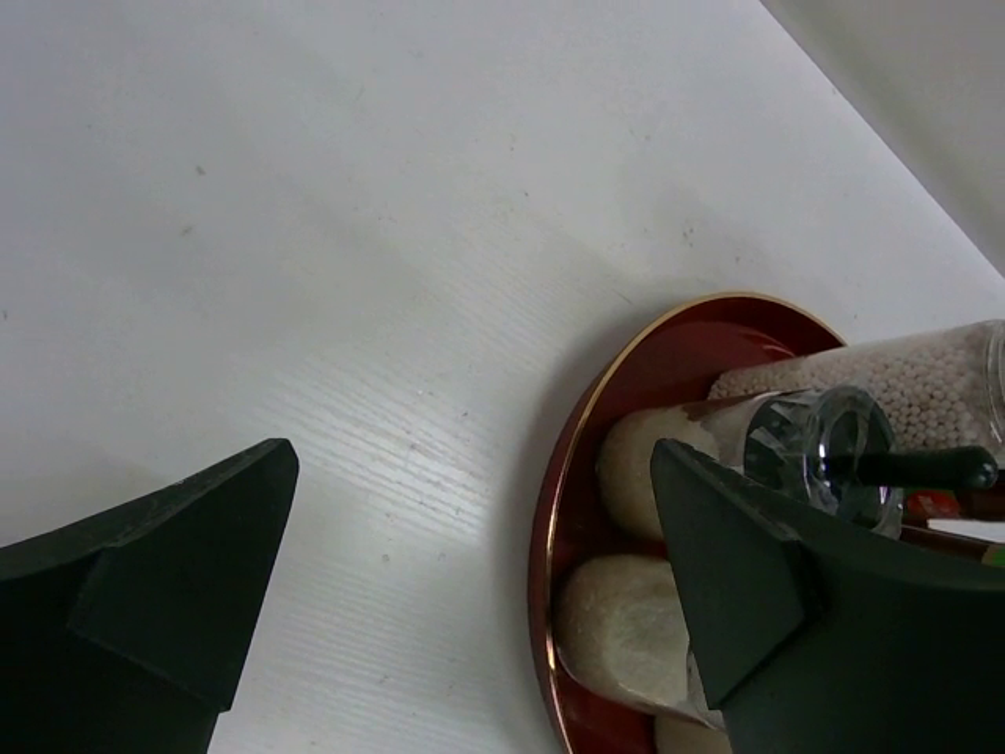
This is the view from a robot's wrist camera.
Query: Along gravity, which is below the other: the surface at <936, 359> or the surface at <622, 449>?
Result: surface at <622, 449>
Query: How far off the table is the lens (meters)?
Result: 0.240
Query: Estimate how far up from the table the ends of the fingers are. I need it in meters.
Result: 0.106
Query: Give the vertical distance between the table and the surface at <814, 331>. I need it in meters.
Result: 0.024
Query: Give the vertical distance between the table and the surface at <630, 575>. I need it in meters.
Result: 0.037
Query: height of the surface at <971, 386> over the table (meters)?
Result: 0.132
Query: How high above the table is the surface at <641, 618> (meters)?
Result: 0.046
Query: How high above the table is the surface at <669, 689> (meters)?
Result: 0.055
